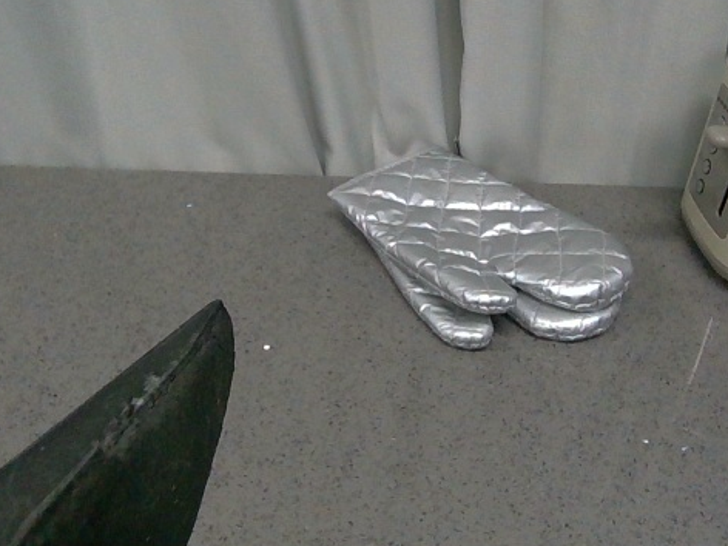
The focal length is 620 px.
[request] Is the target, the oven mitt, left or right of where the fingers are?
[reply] Right
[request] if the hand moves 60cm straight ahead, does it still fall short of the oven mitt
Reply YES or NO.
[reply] NO
